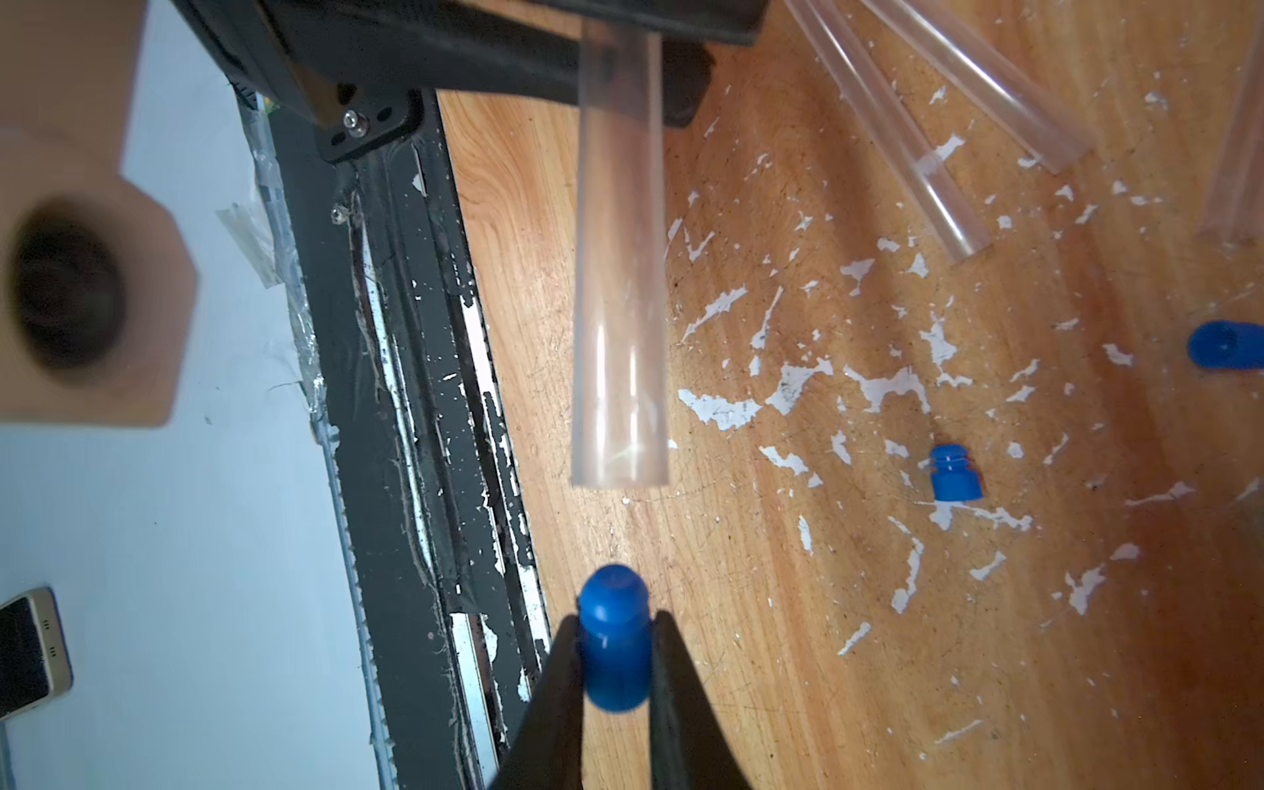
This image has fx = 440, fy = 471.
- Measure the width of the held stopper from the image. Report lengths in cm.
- I'd put it at 1.3 centimeters.
